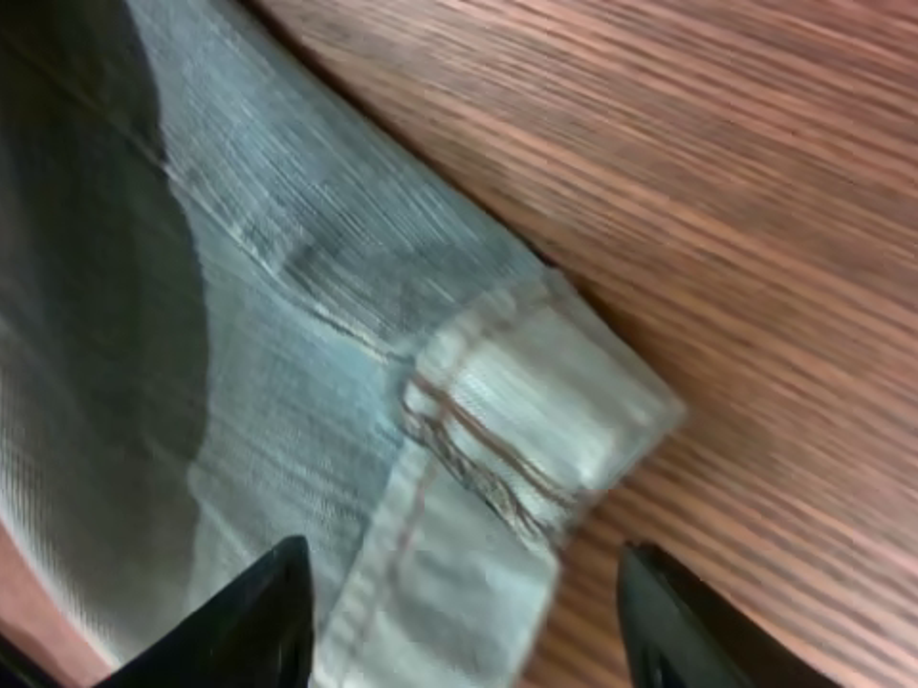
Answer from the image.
With 4 inches more along my pointing direction, would I still be short of the denim? Answer: No.
In the end effector frame, what up/down move lines me up with the denim? Roughly is fine. Tell me briefly. Answer: It's 1 inch up.
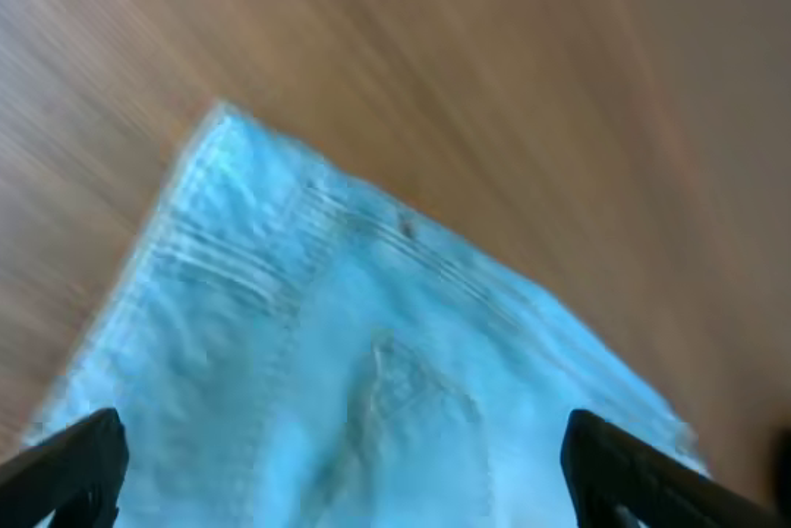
With 2 inches more along my pointing direction, would I still be short of the denim? Answer: Yes.
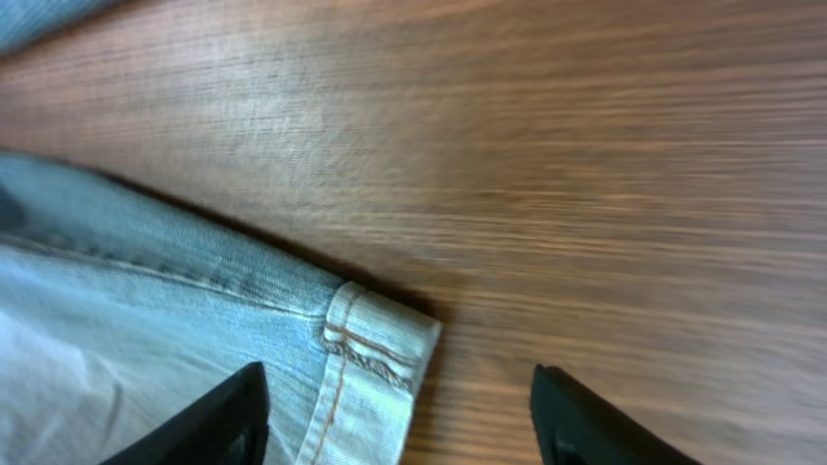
With 6 inches more along my pointing direction, would I still be short of the denim at pixel (150, 299)? Answer: No.
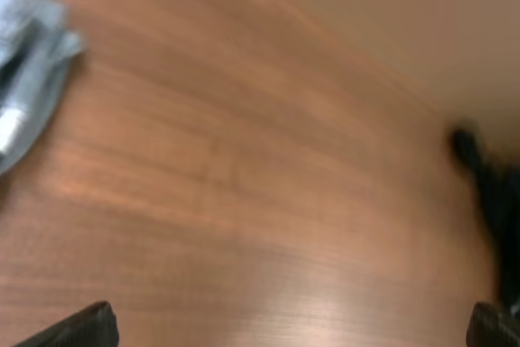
With 4.1 inches more along my pointing direction, would I still be short of the denim? Answer: Yes.
